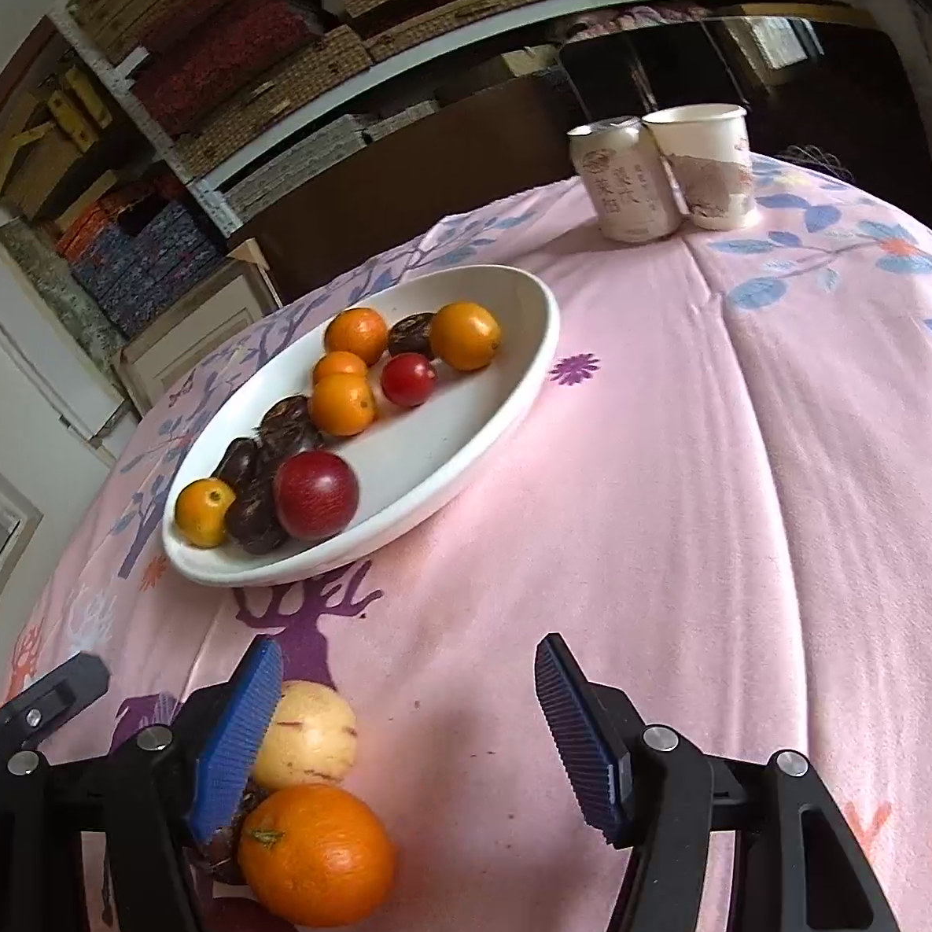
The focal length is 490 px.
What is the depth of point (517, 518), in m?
0.183
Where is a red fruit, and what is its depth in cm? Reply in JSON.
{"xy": [313, 485], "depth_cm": 19.7}
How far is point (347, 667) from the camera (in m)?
0.180
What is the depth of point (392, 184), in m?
0.923
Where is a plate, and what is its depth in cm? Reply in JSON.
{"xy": [414, 461], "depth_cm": 23.0}
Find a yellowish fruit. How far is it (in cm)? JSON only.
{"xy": [204, 503], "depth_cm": 23.7}
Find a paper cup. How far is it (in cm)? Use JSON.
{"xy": [711, 184], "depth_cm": 21.0}
